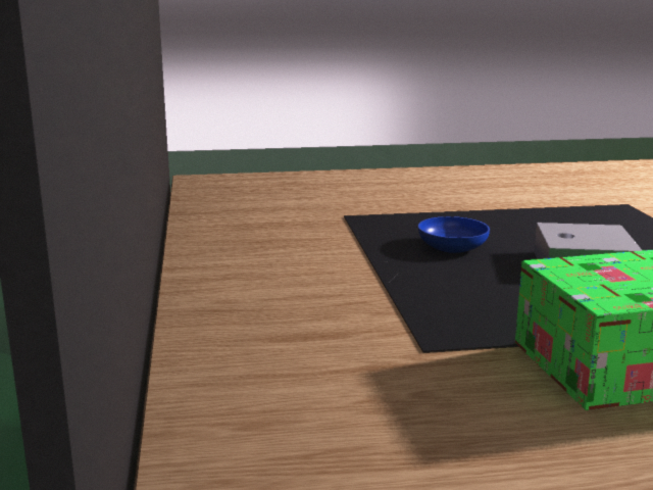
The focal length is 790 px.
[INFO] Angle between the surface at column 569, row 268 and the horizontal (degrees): 0
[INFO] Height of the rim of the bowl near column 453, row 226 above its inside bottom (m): 0.024
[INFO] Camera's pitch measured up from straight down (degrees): 71
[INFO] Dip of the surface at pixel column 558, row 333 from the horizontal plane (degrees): 90
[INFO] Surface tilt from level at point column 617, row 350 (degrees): 90
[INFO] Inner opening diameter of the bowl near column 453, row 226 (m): 0.086
